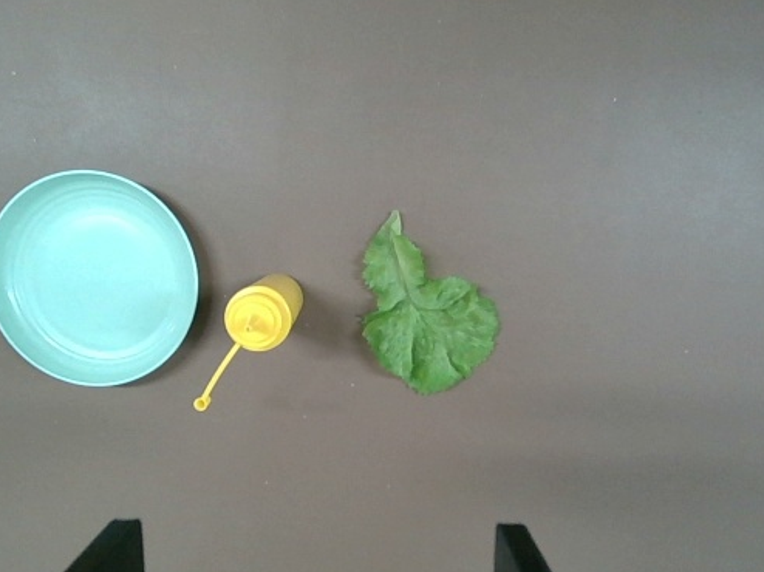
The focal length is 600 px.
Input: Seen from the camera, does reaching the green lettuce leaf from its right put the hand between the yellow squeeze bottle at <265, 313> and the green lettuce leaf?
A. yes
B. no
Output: B.
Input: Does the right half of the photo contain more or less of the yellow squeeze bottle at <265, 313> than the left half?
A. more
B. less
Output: B.
